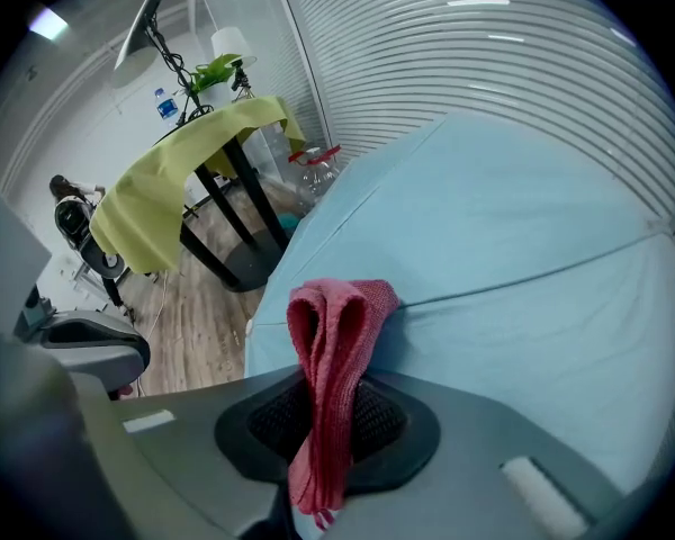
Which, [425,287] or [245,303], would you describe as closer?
[425,287]

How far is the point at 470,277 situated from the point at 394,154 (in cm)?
21.7

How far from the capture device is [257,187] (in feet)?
2.417

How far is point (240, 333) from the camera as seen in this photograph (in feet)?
2.505

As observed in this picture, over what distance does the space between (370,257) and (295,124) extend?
2.451 ft

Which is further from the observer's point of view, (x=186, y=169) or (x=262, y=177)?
(x=262, y=177)

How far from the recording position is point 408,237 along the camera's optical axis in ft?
0.421

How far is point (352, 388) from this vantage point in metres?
0.073

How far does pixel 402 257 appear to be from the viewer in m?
0.124

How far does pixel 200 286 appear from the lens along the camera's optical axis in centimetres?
104.8

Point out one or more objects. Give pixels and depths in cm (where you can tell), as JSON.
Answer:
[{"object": "cloth", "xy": [331, 324], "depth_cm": 7.5}, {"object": "umbrella", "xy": [511, 245]}]

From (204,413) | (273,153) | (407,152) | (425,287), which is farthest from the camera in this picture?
(273,153)

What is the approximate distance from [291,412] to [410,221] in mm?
157

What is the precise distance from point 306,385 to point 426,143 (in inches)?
10.73

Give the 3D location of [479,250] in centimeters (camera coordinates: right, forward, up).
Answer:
(8.8, 8.8, 1.3)

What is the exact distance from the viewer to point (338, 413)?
0.246 ft

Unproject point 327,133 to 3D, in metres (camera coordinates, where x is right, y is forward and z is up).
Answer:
(-0.040, 0.686, 0.649)

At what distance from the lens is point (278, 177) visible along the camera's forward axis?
183.1 centimetres
